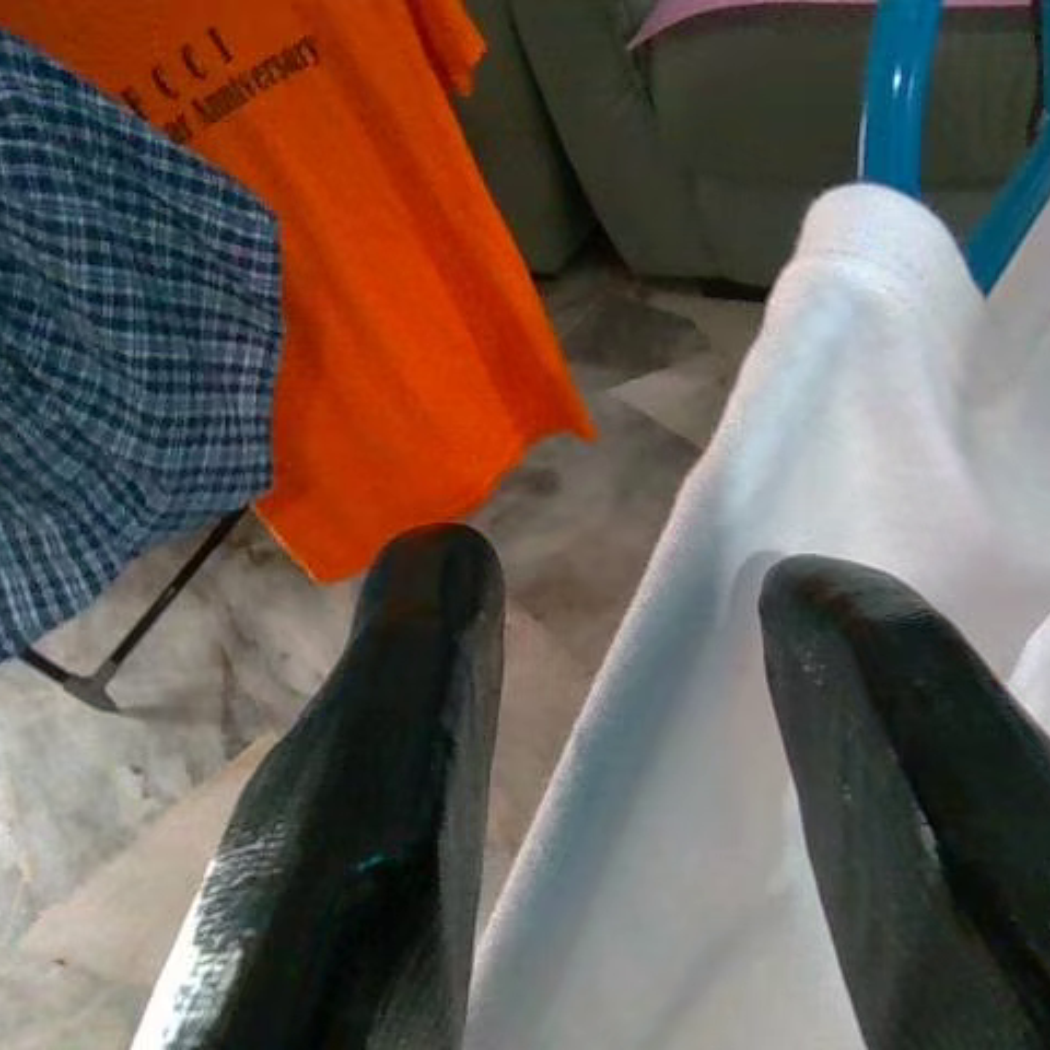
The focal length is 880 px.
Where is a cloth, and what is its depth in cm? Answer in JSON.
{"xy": [77, 278], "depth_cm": 57.6}
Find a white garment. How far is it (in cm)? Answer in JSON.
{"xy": [937, 436], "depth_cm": 11.8}
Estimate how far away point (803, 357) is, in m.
0.107
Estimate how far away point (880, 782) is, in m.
0.066
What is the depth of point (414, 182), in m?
0.839
